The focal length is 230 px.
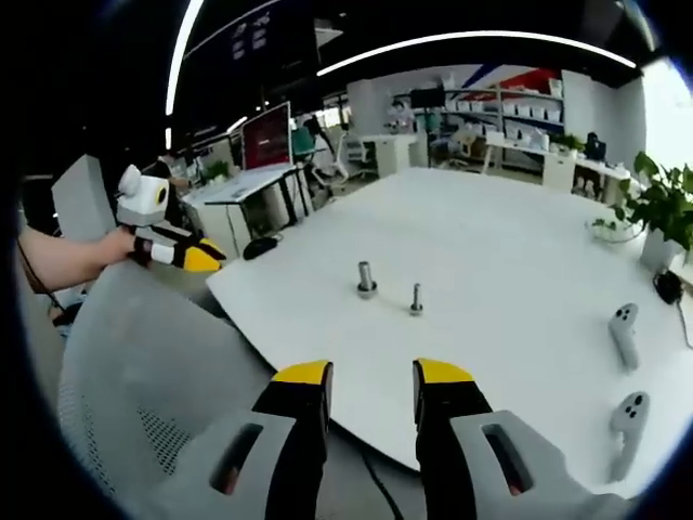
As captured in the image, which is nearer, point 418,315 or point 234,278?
point 418,315

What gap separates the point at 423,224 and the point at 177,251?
57.1 centimetres

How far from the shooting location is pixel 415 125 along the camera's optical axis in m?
4.059

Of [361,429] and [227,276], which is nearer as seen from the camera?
[361,429]

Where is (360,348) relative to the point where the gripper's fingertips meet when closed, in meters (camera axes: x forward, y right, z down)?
(0.194, -0.015, 0.075)

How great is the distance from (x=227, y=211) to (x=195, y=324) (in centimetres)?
194.4

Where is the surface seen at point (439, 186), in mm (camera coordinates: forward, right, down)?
(882, 317, -305)

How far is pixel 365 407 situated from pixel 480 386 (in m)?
0.149

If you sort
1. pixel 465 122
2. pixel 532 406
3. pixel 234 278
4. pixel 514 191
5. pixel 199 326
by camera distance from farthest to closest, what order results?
pixel 465 122 → pixel 514 191 → pixel 234 278 → pixel 199 326 → pixel 532 406

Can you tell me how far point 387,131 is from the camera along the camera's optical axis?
4.946 metres

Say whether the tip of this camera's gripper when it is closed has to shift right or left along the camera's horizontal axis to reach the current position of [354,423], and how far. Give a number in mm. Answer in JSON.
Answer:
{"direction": "left", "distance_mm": 21}

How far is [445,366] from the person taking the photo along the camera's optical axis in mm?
94

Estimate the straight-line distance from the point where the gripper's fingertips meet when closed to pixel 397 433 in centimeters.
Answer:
16.6

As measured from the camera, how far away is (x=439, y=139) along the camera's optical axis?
3940 mm

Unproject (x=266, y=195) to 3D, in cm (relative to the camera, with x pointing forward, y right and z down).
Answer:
(212.4, -97.3, -66.0)

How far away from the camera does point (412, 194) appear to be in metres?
0.836

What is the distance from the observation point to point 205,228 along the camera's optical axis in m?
1.776

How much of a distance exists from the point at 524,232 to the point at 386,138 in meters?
3.388

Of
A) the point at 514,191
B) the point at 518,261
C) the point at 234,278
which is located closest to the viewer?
the point at 518,261

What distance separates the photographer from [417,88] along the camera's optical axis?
14.356ft

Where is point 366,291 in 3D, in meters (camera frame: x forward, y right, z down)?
(0.404, 0.007, 0.056)

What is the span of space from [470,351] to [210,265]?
37.0cm

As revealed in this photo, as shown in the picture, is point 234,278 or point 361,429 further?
point 234,278

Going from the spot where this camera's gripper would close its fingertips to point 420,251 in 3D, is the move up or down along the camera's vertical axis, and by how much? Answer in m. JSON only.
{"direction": "up", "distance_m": 0.075}

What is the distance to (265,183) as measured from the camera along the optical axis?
660mm

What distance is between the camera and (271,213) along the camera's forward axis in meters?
2.205

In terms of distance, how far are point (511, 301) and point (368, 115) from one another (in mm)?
5828
